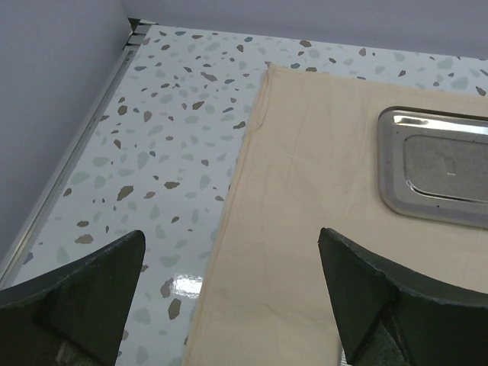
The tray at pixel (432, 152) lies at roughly 38 cm from the camera.
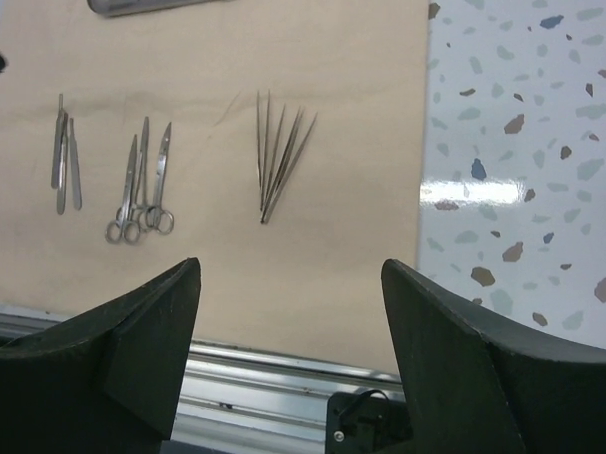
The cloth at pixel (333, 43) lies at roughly 42 cm from the camera.
